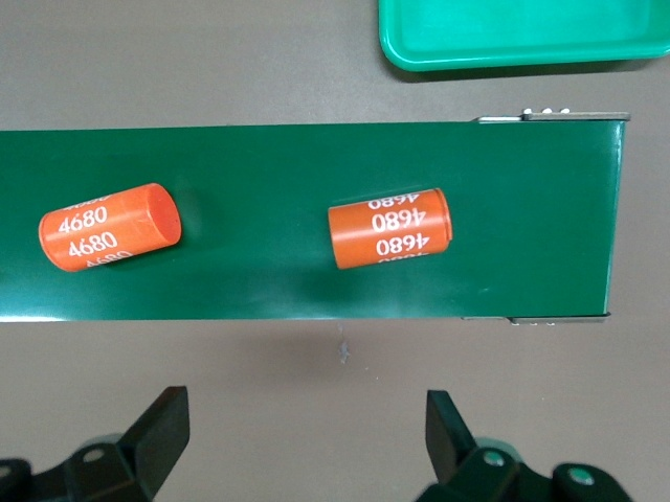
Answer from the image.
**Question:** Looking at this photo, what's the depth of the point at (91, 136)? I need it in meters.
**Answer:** About 0.296 meters

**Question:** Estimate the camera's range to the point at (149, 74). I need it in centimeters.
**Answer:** About 36.0 centimeters

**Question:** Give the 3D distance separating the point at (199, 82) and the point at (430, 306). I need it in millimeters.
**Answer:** About 280 millimeters

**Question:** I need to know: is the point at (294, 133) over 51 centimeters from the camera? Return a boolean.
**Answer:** False

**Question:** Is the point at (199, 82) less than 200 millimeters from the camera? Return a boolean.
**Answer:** False

